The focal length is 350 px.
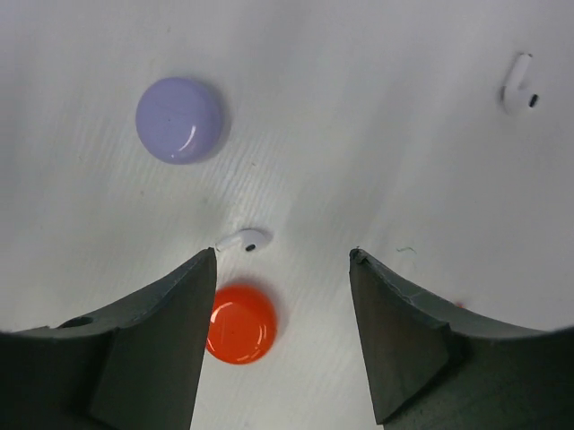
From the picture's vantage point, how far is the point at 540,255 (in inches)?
7.52

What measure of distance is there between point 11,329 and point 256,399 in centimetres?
18.9

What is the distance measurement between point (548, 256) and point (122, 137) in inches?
10.21

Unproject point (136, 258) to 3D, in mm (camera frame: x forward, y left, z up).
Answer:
(230, 99, -28)

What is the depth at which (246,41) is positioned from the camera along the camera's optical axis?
0.653ft

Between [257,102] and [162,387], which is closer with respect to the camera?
[162,387]

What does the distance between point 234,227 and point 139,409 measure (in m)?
0.147

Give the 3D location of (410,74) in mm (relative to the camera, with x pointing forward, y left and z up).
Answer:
(188, -67, 77)

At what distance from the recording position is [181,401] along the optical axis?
0.098 m

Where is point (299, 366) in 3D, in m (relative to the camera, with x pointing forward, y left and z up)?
(0.223, -0.008, -0.097)

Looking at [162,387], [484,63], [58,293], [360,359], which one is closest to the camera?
[162,387]

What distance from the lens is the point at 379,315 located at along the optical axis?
0.333ft

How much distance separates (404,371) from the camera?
0.268ft

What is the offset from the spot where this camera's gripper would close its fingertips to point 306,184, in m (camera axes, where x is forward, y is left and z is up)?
(0.056, -0.013, 0.036)

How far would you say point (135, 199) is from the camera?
224mm

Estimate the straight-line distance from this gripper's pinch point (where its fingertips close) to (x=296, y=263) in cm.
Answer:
6.6

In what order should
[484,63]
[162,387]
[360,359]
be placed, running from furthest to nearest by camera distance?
[360,359] > [484,63] > [162,387]

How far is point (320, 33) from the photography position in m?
0.192

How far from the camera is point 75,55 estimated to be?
0.216 metres

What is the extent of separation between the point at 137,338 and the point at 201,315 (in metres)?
0.052

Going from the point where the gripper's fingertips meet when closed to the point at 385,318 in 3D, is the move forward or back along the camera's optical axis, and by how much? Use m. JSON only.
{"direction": "back", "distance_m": 0.053}

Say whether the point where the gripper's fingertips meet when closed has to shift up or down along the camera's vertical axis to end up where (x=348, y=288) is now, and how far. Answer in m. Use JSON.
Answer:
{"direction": "down", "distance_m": 0.026}

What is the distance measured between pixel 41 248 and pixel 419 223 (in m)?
0.250

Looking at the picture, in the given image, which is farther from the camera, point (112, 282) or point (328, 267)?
point (112, 282)

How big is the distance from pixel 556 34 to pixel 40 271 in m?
0.343

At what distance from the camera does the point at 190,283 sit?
10.6cm
